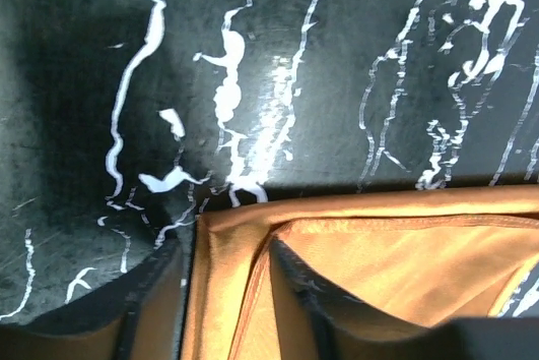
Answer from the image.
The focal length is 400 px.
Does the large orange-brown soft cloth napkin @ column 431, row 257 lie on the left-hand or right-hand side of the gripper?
Right, as far as I can tell.

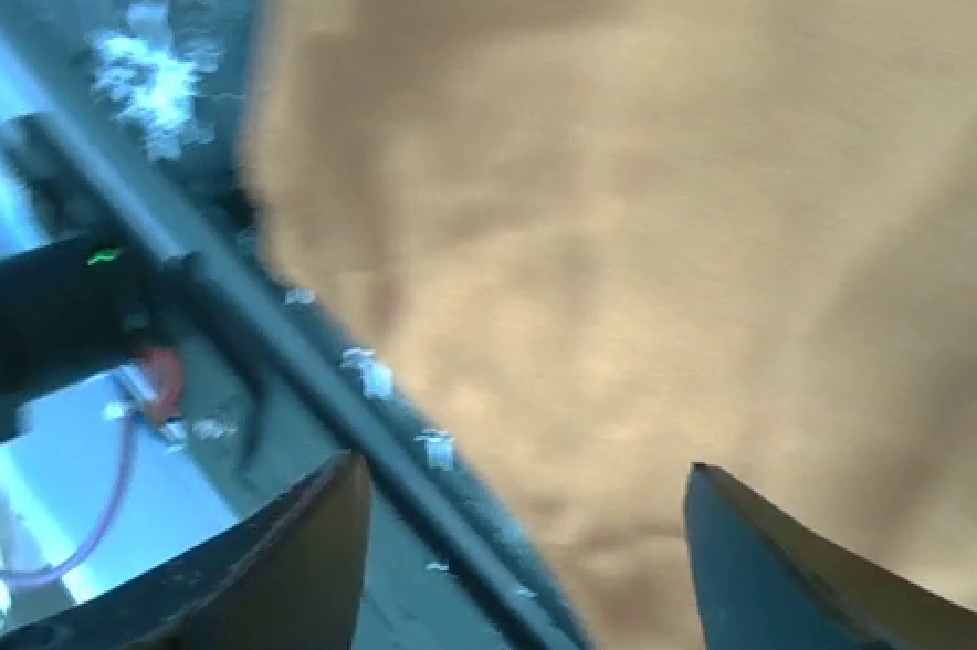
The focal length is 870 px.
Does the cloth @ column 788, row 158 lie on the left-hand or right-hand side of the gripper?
Right, as far as I can tell.

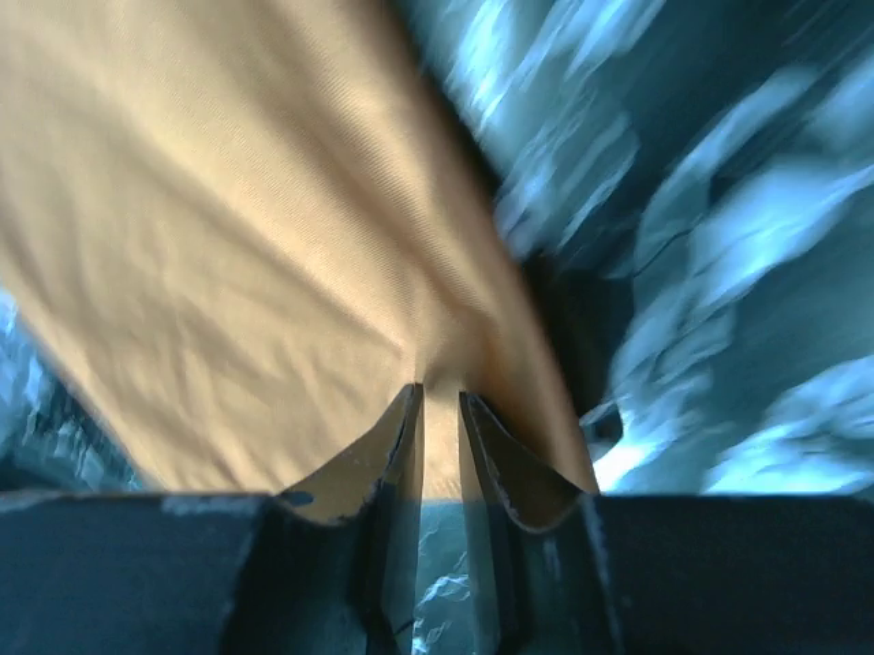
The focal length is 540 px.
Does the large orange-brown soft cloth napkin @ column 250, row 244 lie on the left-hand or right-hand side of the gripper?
Left, as far as I can tell.

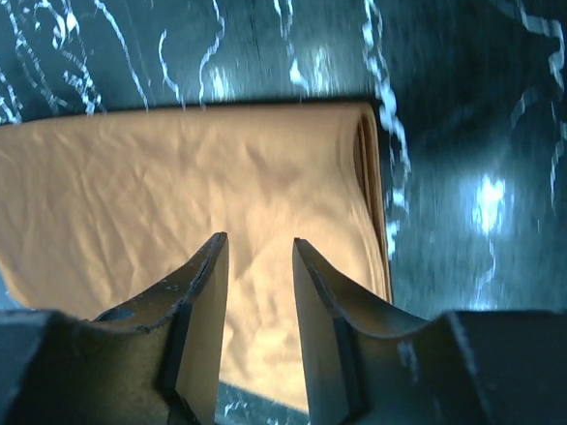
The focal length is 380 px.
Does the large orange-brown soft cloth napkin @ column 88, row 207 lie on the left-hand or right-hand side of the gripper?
Left, as far as I can tell.

